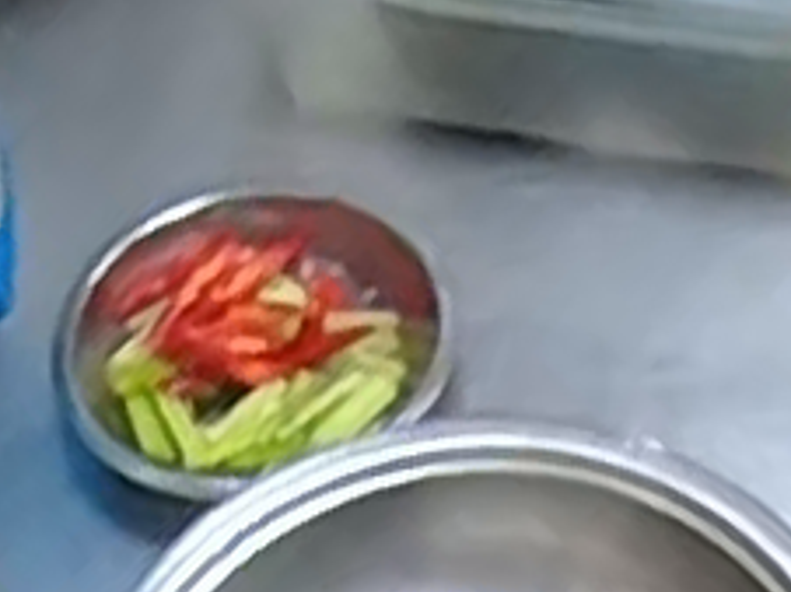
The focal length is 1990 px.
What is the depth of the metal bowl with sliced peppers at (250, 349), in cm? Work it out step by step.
Edges: (55, 347), (448, 347)
Actual span ≈ 15.2 cm
Span in the image = 448 - 55 = 393 px
Distance = focal length * actual span / span in the image = 1990 * 15.2 / 393 = 77.0 cm
